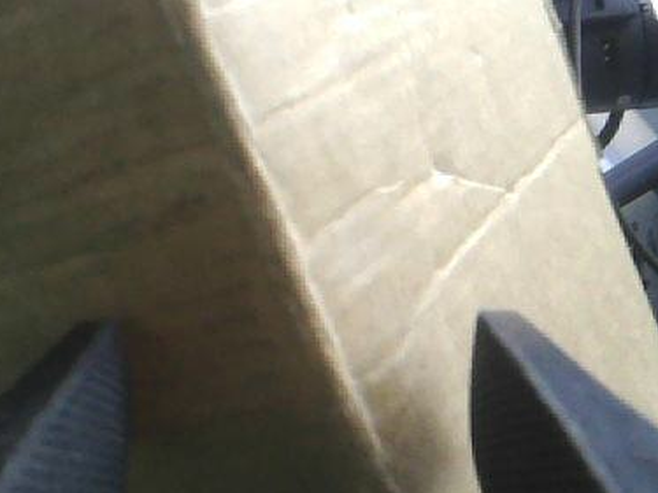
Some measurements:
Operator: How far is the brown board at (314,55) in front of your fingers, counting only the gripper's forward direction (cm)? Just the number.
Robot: 1.8
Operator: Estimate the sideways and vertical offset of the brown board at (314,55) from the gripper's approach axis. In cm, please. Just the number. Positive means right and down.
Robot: (0.2, -4.1)
